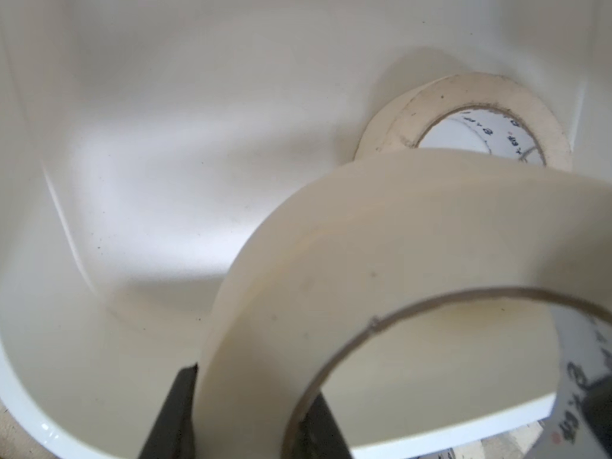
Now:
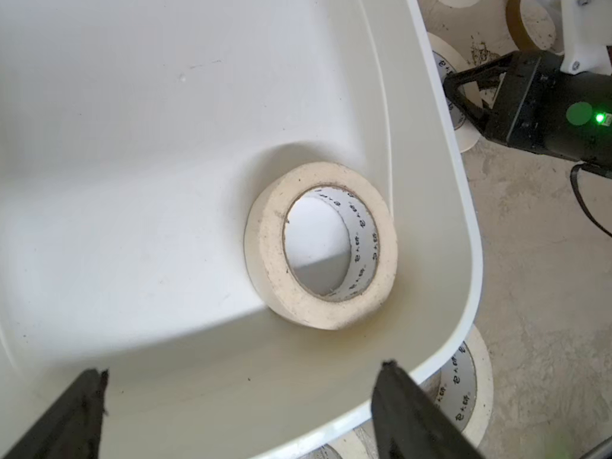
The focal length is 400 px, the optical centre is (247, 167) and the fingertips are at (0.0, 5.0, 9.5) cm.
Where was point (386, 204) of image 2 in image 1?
[566, 138]
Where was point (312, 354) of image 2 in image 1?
[447, 338]
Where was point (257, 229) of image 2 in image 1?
[373, 158]
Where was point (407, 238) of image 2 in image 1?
[590, 189]
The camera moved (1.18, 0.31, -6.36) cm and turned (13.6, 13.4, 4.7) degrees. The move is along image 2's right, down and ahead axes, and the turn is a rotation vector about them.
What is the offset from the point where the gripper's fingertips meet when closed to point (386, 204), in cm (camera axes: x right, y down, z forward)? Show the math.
In image 1: (566, 138)
Lens distortion: small
With the camera's turn undone = (566, 138) rotated by (-13.6, -13.4, -4.7) degrees = (437, 212)
Disparity in x = 437 - 386 = 51 px
Pixels from centre = 437 - 247 = 190 px
Depth = (focal length × move right - pixels from centre × move ahead) / disparity = (400 × 1.18 - 190 × (-6.36)) / 51 = (472 - (-1208.4)) / 51 = 1680.4 / 51 = 32.9 cm
Right of the camera = (x - centre x) × depth / focal length = (386 - 247) × 32.9 / 400 = 11.4 cm
Down from the camera = (y - centre y) × depth / focal length = (204 - 167) × 32.9 / 400 = 3.0 cm
Offset = (right, down, depth) - fingertips = (11.4, 3.0, 32.9) - (0.0, 5.0, 9.5) = (11.4, -2.0, 23.4) cm
Would the fingertips close on that exact spot? no
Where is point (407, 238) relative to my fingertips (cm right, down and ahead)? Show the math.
In image 1: (590, 189)
Lens distortion: small
With the camera's turn undone = (590, 189) rotated by (-13.6, -13.4, -4.7) degrees = (464, 255)
Disparity in x = 464 - 407 = 57 px
Pixels from centre = 464 - 247 = 217 px
Depth = (focal length × move right - pixels from centre × move ahead) / disparity = (400 × 1.18 - 217 × (-6.36)) / 57 = (472 - (-1380.12)) / 57 = 1852.12 / 57 = 32.5 cm
Right of the camera ≈ 13.0 cm
Down from the camera ≈ 5.4 cm
Offset = (right, down, depth) - fingertips = (13.0, 5.4, 32.5) - (0.0, 5.0, 9.5) = (13.0, 0.4, 23.0) cm
Would the fingertips close on that exact spot? no
